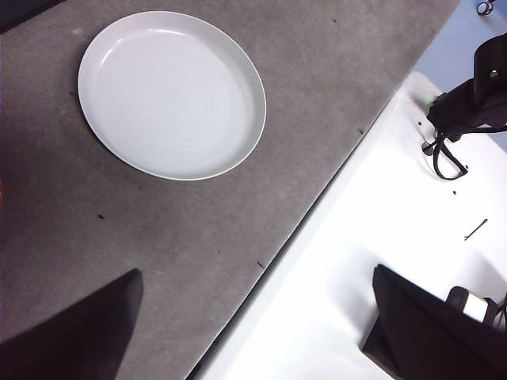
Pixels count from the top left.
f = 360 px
| distance, fingertips to the white plate at (173, 98) | 29.7 cm |
